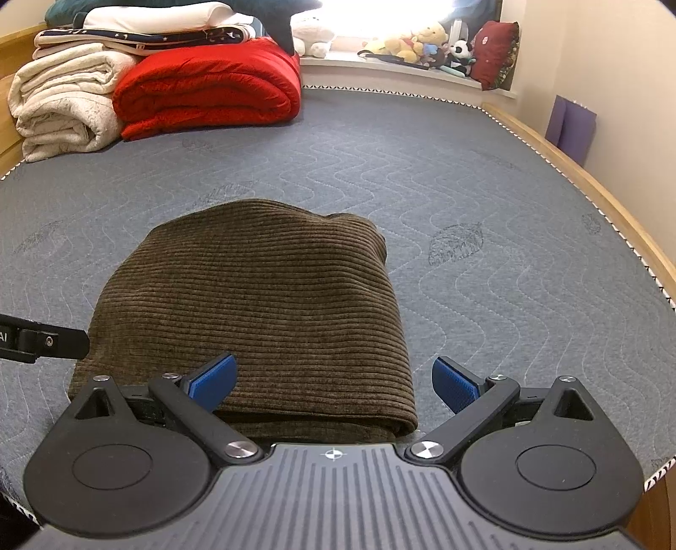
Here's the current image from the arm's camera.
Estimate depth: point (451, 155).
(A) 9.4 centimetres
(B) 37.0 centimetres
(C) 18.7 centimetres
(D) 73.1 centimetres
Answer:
(D)
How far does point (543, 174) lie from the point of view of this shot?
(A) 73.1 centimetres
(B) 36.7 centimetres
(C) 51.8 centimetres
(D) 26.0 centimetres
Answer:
(A)
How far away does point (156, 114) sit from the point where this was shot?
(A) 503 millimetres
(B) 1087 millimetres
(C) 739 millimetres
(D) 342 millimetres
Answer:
(C)
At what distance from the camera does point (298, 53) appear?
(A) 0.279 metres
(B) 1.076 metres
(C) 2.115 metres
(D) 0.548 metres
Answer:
(B)
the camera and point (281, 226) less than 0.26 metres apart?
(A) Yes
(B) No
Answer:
(B)
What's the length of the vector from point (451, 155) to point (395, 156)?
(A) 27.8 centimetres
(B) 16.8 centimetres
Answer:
(B)
